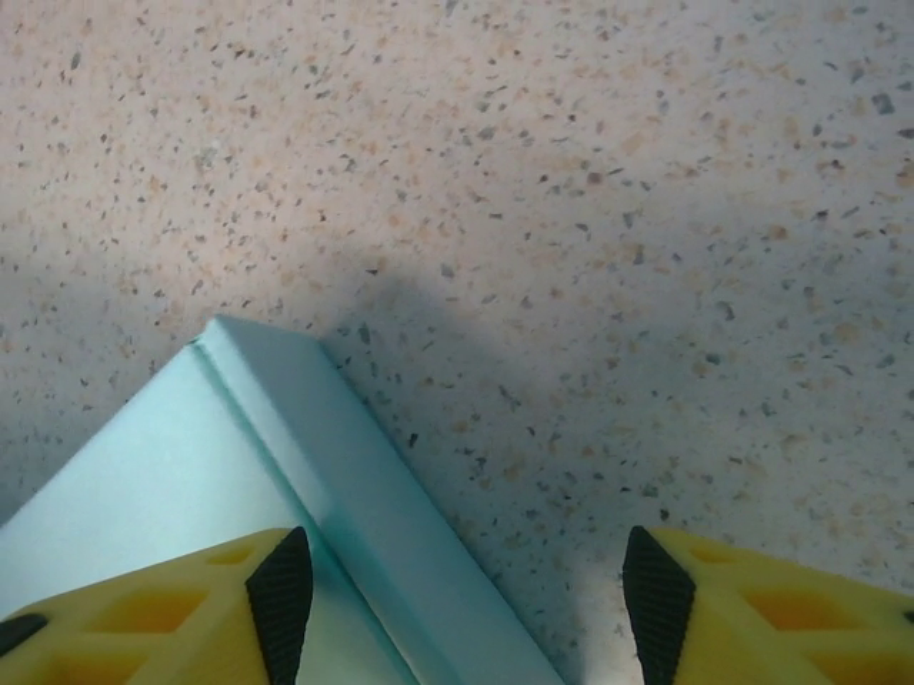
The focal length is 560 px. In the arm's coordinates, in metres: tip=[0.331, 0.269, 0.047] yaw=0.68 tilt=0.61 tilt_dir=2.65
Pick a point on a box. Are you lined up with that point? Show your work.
Box: at (286, 455)
Spot straight below the gripper: (509, 512)
Gap right in the image ≈ -0.034 m
Gap up in the image ≈ 0.016 m
Image right, in the arm's axes = (cos(yaw), sin(yaw)) = (cos(0.68), sin(0.68)) = (0.778, 0.629)
Image up, in the arm's axes = (-sin(yaw), cos(yaw)) = (-0.629, 0.778)
Move = gap right * image right + gap up * image up = -0.034 * (0.778, 0.629) + 0.016 * (-0.629, 0.778) = (-0.037, -0.009) m
New position = tip + move = (0.331, 0.269) + (-0.037, -0.009) = (0.294, 0.260) m
Distance to move = sqrt((-0.037)^2 + (-0.009)^2) = 0.038 m
Lined up (within 0.02 m)? 0.038 >= 0.02, so no
